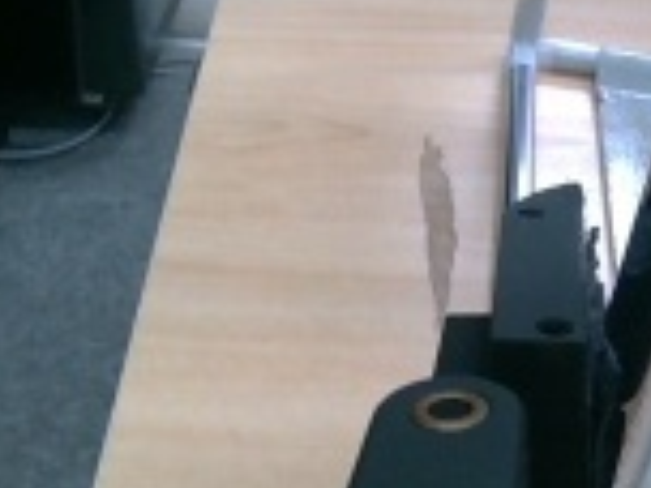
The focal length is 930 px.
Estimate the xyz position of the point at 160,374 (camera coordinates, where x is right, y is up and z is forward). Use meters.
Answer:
(-0.035, -0.029, 0.220)

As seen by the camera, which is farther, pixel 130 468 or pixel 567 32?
pixel 567 32

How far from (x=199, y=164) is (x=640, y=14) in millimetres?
222

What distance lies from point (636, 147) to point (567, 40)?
79mm

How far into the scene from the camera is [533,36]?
1.168ft

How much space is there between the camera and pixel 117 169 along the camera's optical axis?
4.838 ft

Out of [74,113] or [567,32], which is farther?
[74,113]

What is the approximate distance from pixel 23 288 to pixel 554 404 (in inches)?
49.00

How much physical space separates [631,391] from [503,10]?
32.5 centimetres

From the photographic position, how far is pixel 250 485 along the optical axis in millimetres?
194

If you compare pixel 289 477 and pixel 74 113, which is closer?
pixel 289 477

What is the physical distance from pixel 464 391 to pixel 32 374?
112.6 centimetres

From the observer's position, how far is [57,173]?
4.800ft

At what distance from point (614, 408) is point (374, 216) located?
0.598 ft

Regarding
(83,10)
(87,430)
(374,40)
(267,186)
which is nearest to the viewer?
(267,186)

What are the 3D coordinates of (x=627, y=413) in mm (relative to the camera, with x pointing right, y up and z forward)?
(31, -17, 91)

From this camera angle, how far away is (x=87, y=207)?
1.399 m

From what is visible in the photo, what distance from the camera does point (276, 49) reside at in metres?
0.351

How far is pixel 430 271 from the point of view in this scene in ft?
0.818

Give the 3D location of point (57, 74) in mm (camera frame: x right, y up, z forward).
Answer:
(-366, 242, 1459)

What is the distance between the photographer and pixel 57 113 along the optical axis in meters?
1.515

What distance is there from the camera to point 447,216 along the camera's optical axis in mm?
270

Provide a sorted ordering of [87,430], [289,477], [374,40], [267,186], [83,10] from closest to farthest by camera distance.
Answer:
[289,477] → [267,186] → [374,40] → [87,430] → [83,10]
